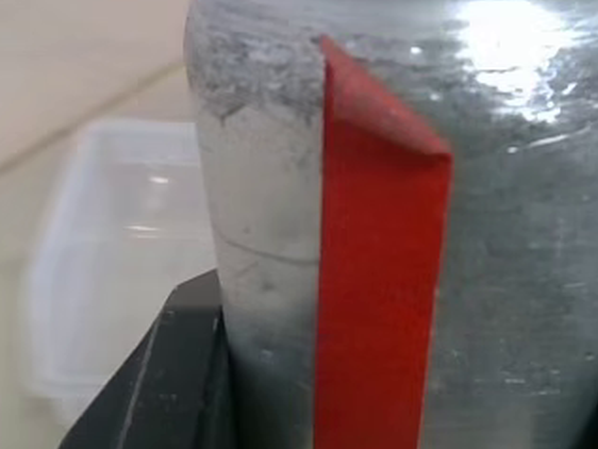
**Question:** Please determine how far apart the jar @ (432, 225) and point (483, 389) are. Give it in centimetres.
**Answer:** Around 1.6 centimetres, point to point.

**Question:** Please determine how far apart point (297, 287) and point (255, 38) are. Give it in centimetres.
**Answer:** Around 2.1 centimetres, point to point.

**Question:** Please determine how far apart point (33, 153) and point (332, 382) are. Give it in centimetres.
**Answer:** Around 31.8 centimetres, point to point.

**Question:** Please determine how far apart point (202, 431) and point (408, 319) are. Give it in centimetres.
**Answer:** Around 2.0 centimetres, point to point.

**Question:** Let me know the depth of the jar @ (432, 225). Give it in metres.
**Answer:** About 0.057 metres from the camera.

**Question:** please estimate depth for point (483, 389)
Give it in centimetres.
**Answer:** It's roughly 6.3 centimetres from the lens.

